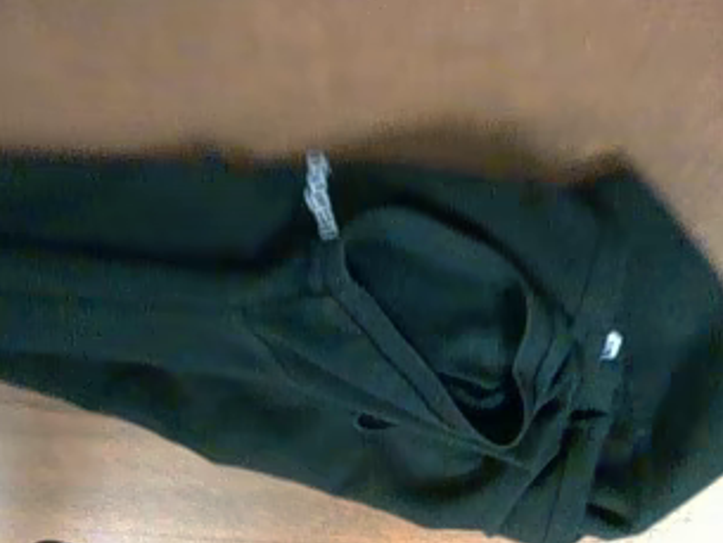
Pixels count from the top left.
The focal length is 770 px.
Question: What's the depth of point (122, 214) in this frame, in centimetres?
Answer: 41.8 cm

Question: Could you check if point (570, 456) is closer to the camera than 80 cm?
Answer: yes

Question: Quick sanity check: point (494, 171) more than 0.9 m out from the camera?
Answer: no

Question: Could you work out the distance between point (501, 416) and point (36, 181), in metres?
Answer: 0.284 m

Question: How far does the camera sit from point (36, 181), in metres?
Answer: 0.437 m

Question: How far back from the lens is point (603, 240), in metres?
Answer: 0.335 m

